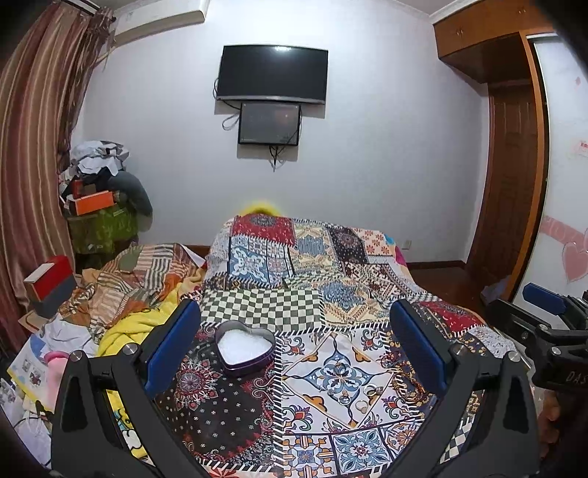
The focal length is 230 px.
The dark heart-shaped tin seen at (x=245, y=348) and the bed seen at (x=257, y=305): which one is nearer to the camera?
the dark heart-shaped tin
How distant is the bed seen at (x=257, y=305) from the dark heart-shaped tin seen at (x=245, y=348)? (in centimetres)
roughly 12.6 centimeters
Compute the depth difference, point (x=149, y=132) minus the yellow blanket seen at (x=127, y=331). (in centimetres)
roughly 92.4 centimeters
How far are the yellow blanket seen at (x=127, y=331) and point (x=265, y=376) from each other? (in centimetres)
roughly 31.9 centimeters
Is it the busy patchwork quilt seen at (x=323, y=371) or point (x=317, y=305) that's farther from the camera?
point (x=317, y=305)
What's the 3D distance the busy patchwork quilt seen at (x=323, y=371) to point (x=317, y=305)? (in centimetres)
roughly 14.2 centimeters
